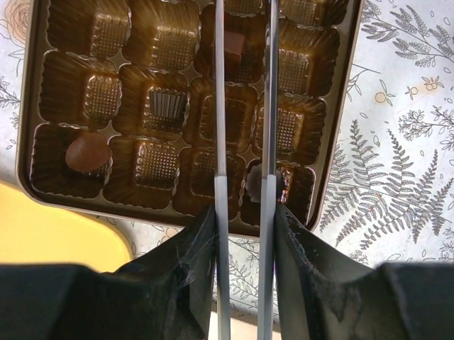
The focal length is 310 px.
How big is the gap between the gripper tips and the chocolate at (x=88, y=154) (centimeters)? 12.8 centimeters
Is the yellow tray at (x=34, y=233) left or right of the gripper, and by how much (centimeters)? 16.4 centimeters left
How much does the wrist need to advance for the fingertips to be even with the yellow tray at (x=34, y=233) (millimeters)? 33 millimeters
